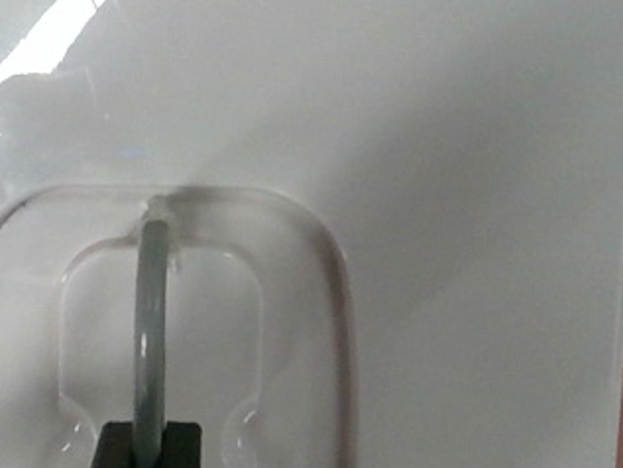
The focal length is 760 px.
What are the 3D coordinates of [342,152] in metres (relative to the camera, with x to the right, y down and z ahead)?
(0.007, -0.020, 0.187)

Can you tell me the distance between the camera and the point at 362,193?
190 millimetres

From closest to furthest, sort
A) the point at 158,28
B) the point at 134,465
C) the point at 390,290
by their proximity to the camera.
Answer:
the point at 134,465 → the point at 158,28 → the point at 390,290

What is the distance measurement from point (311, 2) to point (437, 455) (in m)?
0.117

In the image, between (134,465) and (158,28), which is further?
(158,28)

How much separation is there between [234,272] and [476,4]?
86 mm

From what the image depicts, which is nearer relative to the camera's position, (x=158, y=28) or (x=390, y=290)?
(x=158, y=28)

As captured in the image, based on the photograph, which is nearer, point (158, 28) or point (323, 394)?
point (158, 28)

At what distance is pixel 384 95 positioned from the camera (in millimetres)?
185

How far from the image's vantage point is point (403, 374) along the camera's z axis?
198 mm

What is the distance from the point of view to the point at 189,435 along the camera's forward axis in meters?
0.155

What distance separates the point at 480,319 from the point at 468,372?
0.014 metres

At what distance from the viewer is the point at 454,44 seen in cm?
18.5

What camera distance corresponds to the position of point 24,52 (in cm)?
16.8

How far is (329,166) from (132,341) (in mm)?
65

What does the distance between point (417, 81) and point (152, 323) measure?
0.085m

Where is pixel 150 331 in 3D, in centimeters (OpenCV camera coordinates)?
(-3.4, 2.0, 15.7)

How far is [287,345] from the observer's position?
0.195 metres

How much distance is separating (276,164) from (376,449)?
0.251 ft

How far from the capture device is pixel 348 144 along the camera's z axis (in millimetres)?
186

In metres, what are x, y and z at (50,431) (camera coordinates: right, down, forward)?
(-0.066, 0.050, 0.190)

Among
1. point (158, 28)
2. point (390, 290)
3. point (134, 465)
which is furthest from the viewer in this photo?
point (390, 290)

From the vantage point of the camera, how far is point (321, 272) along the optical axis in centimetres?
19.3
